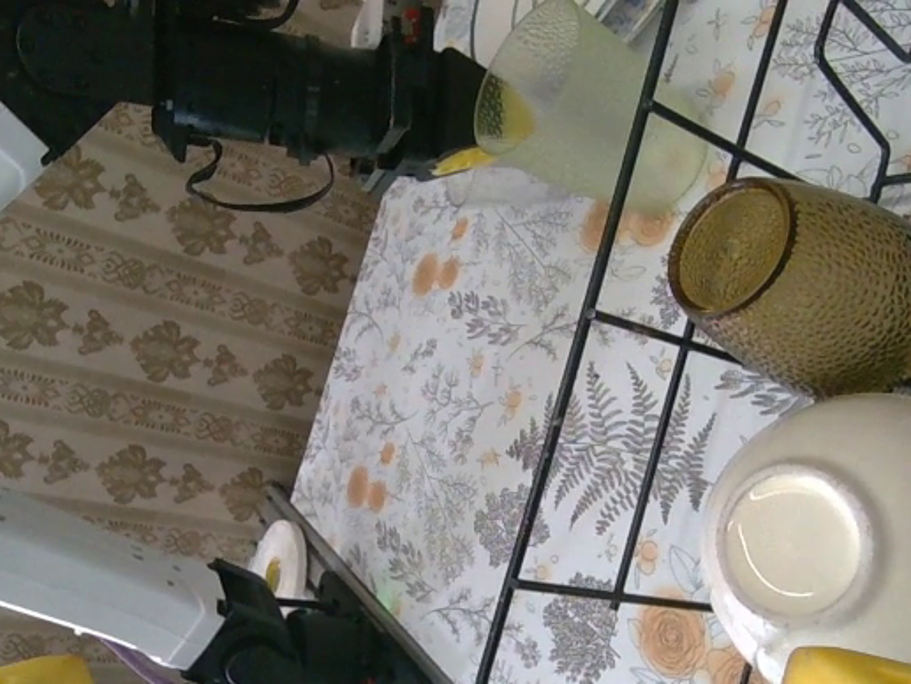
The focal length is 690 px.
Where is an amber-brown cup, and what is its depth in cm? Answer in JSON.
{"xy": [822, 289], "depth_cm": 21.6}
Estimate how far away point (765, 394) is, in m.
0.321
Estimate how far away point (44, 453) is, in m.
0.709
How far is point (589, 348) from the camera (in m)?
0.426
